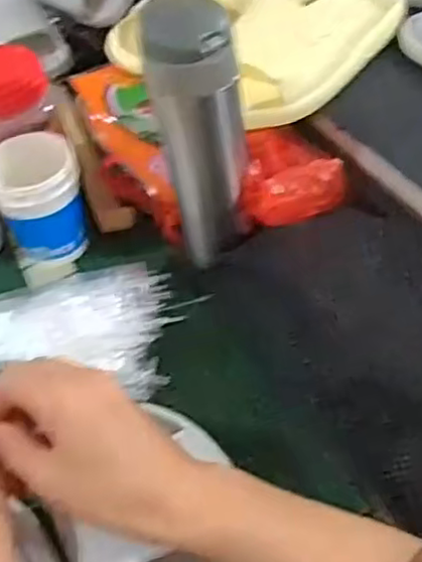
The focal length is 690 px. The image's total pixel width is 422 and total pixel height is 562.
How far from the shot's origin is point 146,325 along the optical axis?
49.6cm

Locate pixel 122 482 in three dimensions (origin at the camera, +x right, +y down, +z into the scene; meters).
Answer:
(-0.044, 0.099, 0.356)

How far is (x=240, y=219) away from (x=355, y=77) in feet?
0.543

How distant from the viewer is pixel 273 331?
490 millimetres

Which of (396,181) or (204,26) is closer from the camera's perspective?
(204,26)

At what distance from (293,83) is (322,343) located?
0.690 feet

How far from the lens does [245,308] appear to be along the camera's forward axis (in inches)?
20.09

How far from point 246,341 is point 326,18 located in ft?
0.951

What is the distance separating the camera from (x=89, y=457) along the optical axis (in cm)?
36.2

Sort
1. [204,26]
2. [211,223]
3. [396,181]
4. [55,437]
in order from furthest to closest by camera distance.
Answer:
[211,223] > [396,181] > [204,26] > [55,437]

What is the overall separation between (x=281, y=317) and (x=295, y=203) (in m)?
0.087

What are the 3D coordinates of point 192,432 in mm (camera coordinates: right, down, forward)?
(-11, 98, 461)

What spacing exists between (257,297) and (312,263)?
4.8 centimetres

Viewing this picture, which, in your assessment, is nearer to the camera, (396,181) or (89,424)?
(89,424)

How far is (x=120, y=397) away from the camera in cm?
38.2

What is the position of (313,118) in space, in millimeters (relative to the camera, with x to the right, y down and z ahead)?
(87, -137, 565)

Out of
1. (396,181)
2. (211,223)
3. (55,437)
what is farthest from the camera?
(211,223)

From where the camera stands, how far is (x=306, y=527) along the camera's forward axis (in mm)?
338

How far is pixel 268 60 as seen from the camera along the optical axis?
0.534m

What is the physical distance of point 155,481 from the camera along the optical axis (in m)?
0.353

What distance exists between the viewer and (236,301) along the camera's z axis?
51.8 cm

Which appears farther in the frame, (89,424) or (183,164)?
(183,164)

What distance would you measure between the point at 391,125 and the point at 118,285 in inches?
10.75
